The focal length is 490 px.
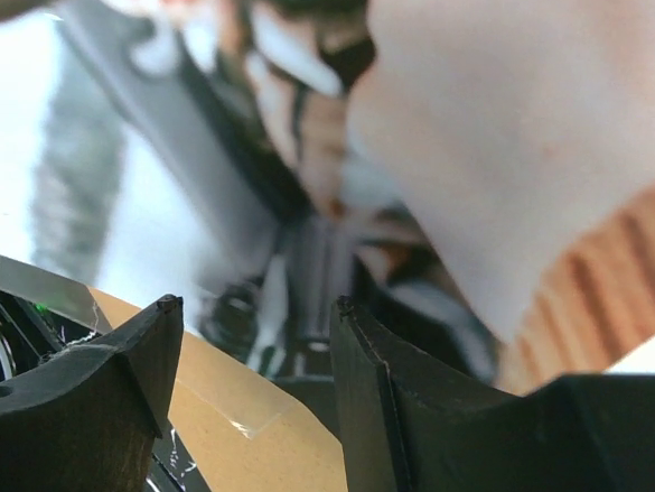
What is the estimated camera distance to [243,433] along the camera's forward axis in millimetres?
198

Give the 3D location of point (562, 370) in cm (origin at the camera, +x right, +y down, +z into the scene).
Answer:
(6.0, 3.2, 13.0)

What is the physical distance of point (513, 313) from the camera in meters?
0.13

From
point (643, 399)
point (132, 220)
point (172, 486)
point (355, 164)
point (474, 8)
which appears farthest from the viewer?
point (172, 486)

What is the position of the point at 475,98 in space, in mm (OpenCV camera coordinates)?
(35, -36, 122)

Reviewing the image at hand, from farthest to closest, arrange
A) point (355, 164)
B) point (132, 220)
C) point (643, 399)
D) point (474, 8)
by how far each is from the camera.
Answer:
point (132, 220) → point (355, 164) → point (474, 8) → point (643, 399)

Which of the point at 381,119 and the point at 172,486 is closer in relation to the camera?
the point at 381,119

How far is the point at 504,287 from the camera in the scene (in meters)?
0.13

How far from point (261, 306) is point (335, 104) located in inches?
2.92

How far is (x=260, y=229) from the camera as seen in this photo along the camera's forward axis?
0.16 metres

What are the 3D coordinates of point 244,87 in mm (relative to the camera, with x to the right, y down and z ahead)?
(-26, -49, 148)

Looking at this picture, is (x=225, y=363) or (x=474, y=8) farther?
(x=225, y=363)

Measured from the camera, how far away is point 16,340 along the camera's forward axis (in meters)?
0.28

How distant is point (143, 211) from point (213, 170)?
36mm

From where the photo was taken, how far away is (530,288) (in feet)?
0.42

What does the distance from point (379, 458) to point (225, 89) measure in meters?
0.12

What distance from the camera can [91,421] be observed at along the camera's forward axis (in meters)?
0.07

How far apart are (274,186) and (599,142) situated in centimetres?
8.7

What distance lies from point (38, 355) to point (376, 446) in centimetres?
27.1

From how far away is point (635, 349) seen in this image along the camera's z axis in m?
0.12

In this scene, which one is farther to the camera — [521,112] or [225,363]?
[225,363]

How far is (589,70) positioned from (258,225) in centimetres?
9.9

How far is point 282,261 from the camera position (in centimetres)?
16.2
